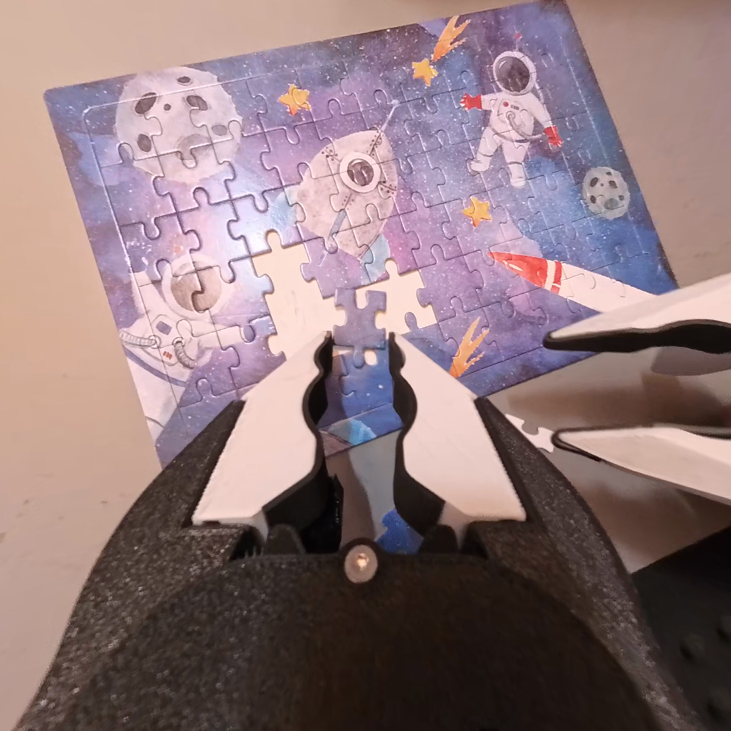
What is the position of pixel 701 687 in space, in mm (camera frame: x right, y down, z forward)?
(156, 150, 143)

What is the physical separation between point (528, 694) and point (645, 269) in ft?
0.746

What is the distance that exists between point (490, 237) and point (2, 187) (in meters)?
0.244

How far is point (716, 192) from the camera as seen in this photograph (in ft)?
0.635

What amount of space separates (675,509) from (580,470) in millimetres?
62

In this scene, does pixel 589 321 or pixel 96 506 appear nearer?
pixel 589 321

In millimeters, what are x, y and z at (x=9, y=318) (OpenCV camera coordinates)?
(-164, -22, 141)

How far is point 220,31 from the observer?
16.4cm

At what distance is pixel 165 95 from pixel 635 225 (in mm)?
272

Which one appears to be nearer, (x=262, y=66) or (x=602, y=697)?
(x=602, y=697)

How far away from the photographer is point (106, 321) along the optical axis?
0.479 feet

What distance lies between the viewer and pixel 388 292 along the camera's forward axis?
0.538 ft

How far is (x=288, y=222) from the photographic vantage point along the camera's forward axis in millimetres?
160

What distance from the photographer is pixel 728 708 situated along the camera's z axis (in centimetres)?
14.1

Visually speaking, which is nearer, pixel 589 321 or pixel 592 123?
pixel 589 321

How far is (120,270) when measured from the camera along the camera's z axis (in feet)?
0.488

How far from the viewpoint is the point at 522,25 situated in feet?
0.614

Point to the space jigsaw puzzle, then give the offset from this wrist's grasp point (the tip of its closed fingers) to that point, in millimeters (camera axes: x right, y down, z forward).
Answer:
[435, 198], offset (39, -79, 18)
